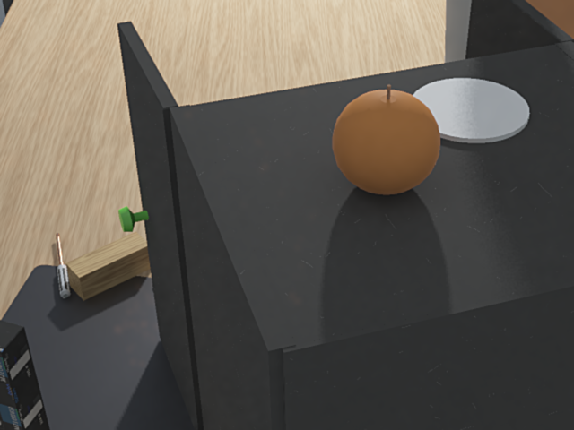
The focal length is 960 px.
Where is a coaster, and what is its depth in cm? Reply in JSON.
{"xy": [474, 109], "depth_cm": 75.7}
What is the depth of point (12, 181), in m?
1.430
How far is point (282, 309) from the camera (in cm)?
58.1
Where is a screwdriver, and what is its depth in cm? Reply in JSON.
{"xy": [62, 272], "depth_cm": 123.5}
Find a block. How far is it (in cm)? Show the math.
Pixel: (108, 265)
Edge pixels: (100, 247), (118, 283)
Size in the image = sqrt((118 - 100)**2 + (283 - 247)**2) = 40 px
Actual size ~ 5.2 cm
Depth = focal length * actual size / size in the image = 960 * 5.2 / 40 = 124.8 cm
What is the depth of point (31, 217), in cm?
135.7
